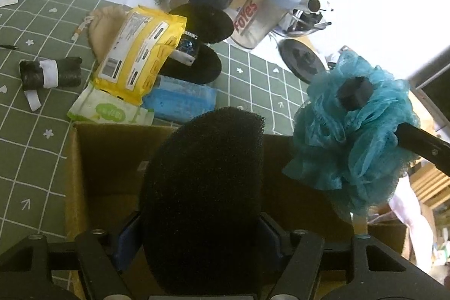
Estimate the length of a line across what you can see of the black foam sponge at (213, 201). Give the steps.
Physical size ≈ 5.6 cm
Edges: (139, 198), (260, 203)
Size in the image = √((260 − 139)² + (203 − 198)²) = 121 px
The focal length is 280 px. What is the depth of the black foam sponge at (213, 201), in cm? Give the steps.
Depth = focal length × physical size / size in the image = 280 × 5.6 / 121 = 13.0 cm
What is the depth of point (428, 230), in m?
0.641
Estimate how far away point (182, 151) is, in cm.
12.7
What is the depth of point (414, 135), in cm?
17.9
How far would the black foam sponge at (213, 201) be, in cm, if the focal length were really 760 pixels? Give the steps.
Depth = focal length × physical size / size in the image = 760 × 5.6 / 121 = 35.2 cm
